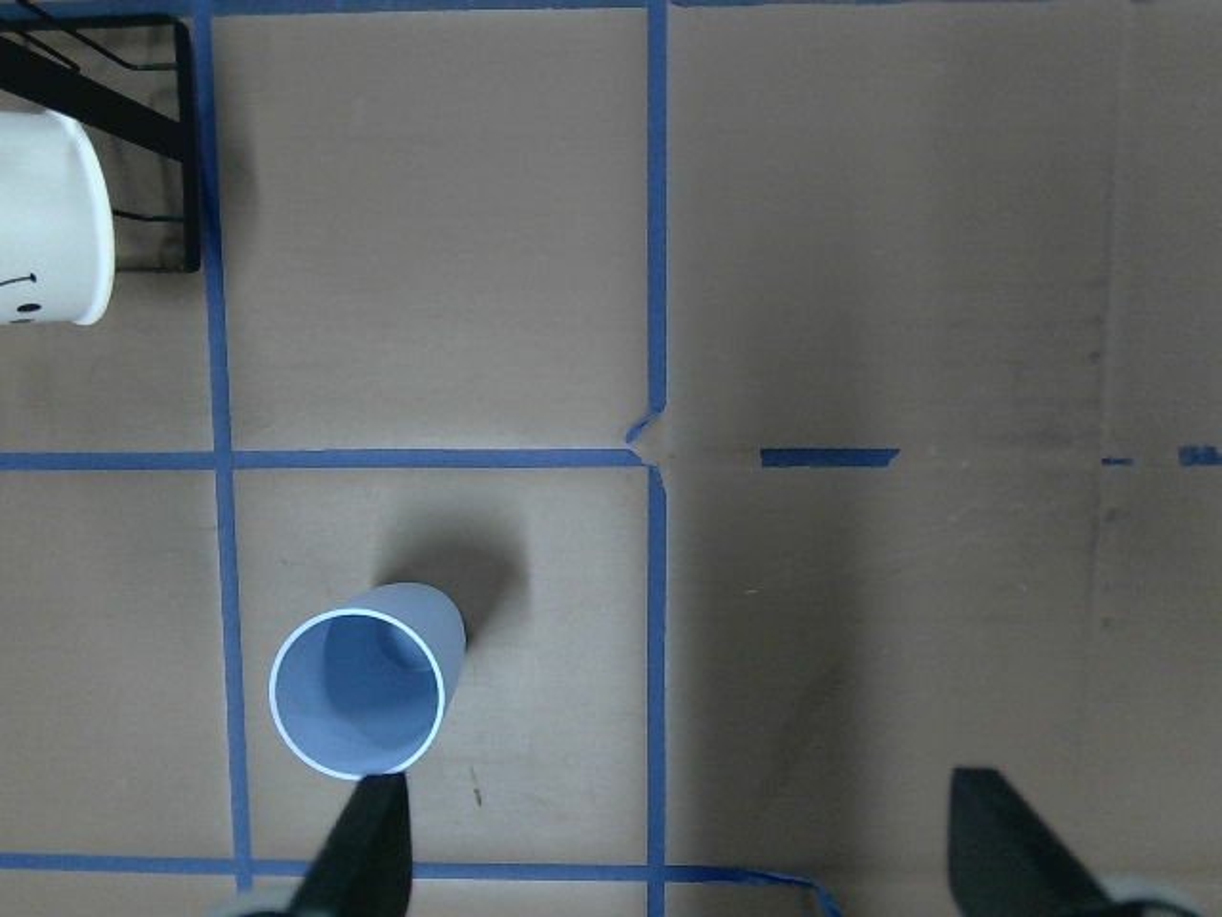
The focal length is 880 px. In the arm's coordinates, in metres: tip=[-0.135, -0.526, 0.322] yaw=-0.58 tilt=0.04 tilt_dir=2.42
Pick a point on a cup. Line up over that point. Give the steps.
Cup: pixel (363, 682)
Going straight down, the gripper lands at: (661, 507)
Gap right in the picture ~ -0.159 m
Gap up in the picture ~ -0.088 m
Picture right, in the arm's axes = (cos(yaw), sin(yaw)) = (cos(-0.58), sin(-0.58)) = (0.836, -0.548)
Picture up, in the arm's axes = (-sin(yaw), cos(yaw)) = (0.548, 0.836)
Move = gap right * picture right + gap up * picture up = -0.159 * (0.836, -0.548) + (-0.088) * (0.548, 0.836) = (-0.181, 0.014) m
New position = tip + move = (-0.135, -0.526) + (-0.181, 0.014) = (-0.316, -0.512) m
Length of the move = sqrt((-0.181)**2 + 0.014**2) = 0.182 m
Already lined up (within 0.02 m)? 0.182 >= 0.02, so no
